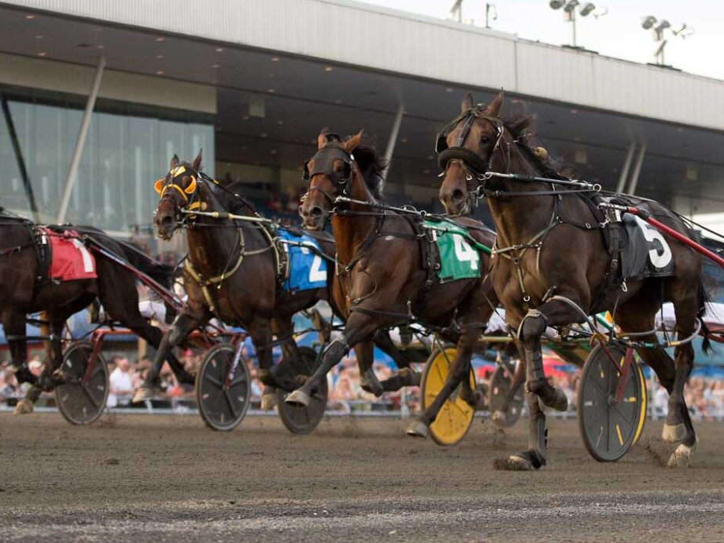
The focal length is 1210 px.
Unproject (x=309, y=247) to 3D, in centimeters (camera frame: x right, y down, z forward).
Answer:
(-53, -24, 1210)

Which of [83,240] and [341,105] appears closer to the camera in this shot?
[83,240]

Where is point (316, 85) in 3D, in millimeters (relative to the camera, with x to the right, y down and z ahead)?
(-1032, -4187, 27223)

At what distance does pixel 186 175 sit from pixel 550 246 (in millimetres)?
4632

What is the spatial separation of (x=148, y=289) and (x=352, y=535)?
9710 millimetres

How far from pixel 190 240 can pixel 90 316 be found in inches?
105

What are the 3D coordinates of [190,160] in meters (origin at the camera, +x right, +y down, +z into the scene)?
(-3.77, -2.43, 26.52)

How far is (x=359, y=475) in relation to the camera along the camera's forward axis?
748cm

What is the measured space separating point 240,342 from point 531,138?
18.3 feet

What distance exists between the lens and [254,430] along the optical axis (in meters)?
13.5

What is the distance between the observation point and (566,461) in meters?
9.11

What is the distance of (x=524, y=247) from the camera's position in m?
8.01

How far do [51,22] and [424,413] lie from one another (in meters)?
14.5

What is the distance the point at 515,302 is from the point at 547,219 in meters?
0.61

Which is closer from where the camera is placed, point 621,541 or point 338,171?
point 621,541

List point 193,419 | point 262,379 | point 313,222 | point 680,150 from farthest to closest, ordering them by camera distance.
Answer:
point 680,150, point 193,419, point 262,379, point 313,222

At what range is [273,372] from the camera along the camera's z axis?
11.9 metres

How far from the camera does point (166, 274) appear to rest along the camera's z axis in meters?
14.0

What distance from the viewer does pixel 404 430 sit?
14657 millimetres

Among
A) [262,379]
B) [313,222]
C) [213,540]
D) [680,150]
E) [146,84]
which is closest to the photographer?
[213,540]

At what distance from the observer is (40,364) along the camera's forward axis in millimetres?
18094

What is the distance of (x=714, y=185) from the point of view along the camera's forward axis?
4122 cm

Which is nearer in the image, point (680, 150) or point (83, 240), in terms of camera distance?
point (83, 240)
